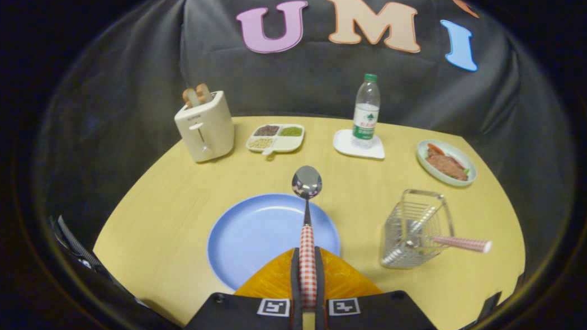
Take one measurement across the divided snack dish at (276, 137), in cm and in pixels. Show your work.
True size ≈ 16.8 cm
Edge pixels: (247, 140), (303, 140)
Size in the image = 303 − 247 = 56 px
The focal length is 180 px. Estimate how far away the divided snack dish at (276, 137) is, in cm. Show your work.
Depth = focal length × true size ÷ size in the image = 180 × 16.8 ÷ 56 = 54.0 cm
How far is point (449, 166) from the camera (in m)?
0.376
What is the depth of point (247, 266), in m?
0.243
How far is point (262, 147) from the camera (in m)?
0.489
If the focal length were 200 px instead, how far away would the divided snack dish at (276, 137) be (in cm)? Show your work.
Depth = focal length × true size ÷ size in the image = 200 × 16.8 ÷ 56 = 60.0 cm
